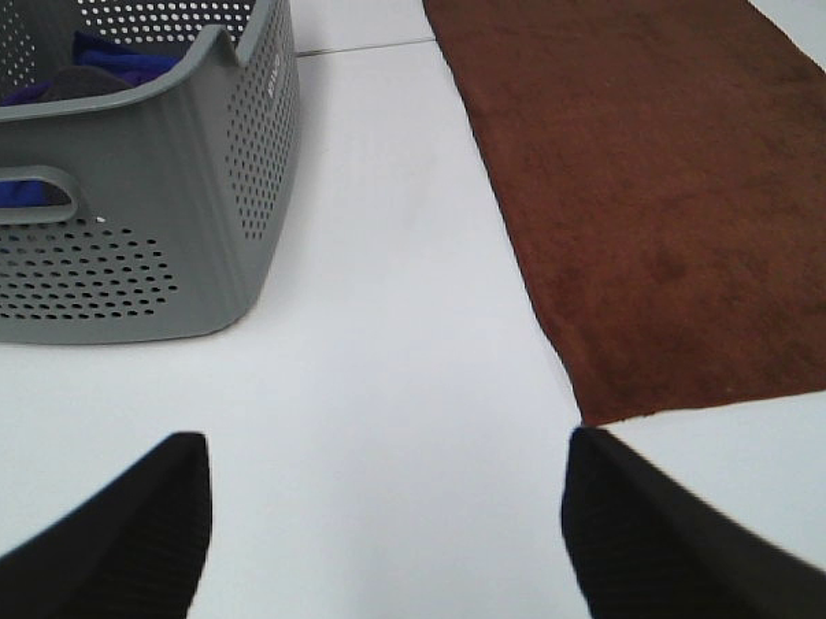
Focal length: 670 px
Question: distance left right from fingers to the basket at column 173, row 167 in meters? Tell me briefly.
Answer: 0.100 metres left, more or less.

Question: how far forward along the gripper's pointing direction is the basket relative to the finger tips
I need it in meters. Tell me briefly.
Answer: Roughly 0.232 metres ahead of the tips.

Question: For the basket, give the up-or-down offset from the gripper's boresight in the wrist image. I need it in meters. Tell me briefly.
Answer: Just 0.015 metres up.

